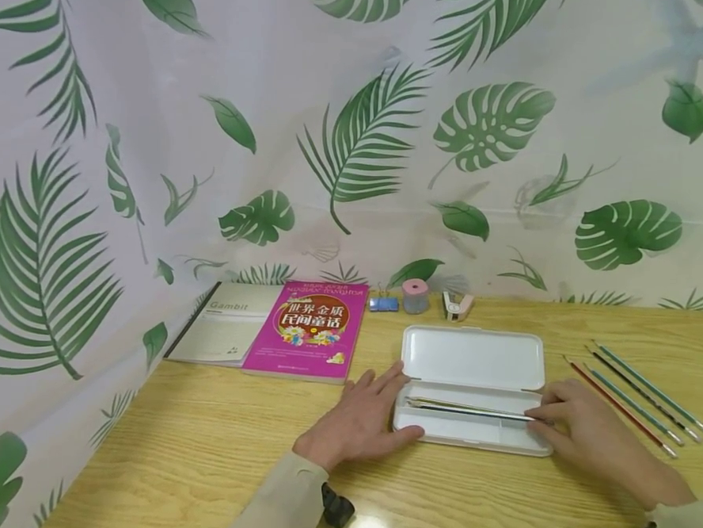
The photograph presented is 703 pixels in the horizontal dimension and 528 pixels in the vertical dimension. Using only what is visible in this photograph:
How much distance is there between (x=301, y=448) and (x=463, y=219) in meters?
0.415

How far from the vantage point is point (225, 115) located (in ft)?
1.769

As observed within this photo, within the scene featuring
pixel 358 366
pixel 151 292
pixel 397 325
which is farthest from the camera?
pixel 397 325

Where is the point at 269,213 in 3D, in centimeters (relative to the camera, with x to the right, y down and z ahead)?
(-13.8, -9.4, 69.2)

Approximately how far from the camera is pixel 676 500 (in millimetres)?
375

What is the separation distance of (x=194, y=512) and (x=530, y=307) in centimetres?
59.7

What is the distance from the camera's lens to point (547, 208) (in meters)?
0.590

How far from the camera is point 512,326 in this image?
672mm

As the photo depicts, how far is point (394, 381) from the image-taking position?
0.567 m

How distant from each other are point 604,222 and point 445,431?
1.317ft

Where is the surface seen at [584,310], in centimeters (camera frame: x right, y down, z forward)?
(40.4, 9.0, 69.6)

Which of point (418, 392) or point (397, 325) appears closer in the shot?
point (418, 392)

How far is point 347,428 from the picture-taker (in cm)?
47.8

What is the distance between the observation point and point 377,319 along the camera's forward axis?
719 millimetres

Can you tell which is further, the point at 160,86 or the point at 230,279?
the point at 230,279

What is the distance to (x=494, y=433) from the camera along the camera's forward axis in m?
0.528

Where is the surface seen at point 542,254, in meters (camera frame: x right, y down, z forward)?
(0.310, -0.016, 0.654)

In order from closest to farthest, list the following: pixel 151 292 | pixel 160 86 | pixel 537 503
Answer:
pixel 537 503, pixel 160 86, pixel 151 292

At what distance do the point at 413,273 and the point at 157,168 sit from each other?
1.467 feet

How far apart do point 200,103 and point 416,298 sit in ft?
1.511

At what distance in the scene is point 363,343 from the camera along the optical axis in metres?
0.674

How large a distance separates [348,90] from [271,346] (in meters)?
0.441

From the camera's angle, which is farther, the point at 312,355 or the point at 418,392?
the point at 312,355
